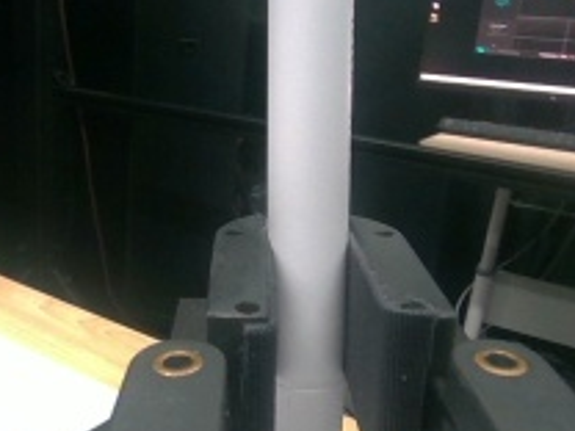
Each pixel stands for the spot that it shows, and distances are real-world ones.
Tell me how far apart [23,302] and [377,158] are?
2.179ft

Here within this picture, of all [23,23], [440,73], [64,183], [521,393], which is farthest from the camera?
[440,73]

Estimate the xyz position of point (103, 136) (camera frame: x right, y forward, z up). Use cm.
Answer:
(-41.7, 133.2, 17.8)

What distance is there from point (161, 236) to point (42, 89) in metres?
0.42

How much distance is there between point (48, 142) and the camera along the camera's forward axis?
1292 mm

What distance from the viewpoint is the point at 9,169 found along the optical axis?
132.3cm

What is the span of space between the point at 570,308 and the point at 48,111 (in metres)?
1.31

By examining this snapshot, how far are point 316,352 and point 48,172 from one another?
52.39 inches

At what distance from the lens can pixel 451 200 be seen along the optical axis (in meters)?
1.61

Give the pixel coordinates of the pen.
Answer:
[308, 175]

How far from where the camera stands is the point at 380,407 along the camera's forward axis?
7.9cm

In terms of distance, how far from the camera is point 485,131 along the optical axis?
1287 millimetres

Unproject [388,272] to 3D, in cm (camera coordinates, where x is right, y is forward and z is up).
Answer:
(1.4, 8.5, -0.8)

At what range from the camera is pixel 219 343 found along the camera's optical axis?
0.241 ft

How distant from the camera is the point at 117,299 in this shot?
1394mm

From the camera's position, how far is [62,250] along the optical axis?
4.531 ft

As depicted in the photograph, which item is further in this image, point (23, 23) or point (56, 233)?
point (56, 233)

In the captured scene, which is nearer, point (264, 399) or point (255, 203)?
point (264, 399)
